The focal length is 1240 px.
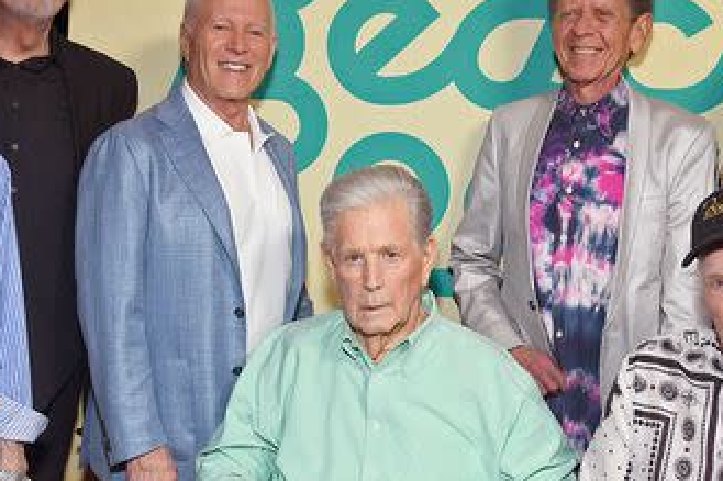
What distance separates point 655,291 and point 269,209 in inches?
37.7

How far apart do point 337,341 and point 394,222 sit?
309mm

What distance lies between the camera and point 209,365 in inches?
115

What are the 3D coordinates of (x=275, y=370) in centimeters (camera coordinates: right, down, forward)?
(-19, 28, 268)

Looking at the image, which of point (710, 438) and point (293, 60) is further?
point (293, 60)

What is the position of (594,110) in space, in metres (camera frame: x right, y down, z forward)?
(0.57, -0.32, 3.06)

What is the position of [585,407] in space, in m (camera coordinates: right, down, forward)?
(0.55, 0.41, 3.03)

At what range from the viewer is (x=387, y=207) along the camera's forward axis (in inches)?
98.7

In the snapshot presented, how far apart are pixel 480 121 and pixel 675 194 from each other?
69 centimetres

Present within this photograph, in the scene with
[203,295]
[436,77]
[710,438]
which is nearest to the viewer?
[710,438]

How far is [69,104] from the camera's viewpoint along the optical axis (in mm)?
3206

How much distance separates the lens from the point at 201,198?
115 inches

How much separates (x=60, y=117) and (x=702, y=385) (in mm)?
1766

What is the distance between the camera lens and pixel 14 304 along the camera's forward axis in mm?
2514

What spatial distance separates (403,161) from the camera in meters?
3.53

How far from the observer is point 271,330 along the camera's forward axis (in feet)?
10.0

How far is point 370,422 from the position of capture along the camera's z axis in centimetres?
252

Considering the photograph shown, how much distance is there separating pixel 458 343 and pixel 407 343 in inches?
4.4

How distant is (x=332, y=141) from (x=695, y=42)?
1030mm

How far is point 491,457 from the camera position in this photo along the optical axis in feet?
8.31

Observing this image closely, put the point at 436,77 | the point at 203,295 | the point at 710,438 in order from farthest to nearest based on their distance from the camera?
the point at 436,77 > the point at 203,295 > the point at 710,438

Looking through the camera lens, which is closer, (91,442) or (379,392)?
(379,392)

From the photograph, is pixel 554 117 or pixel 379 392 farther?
pixel 554 117
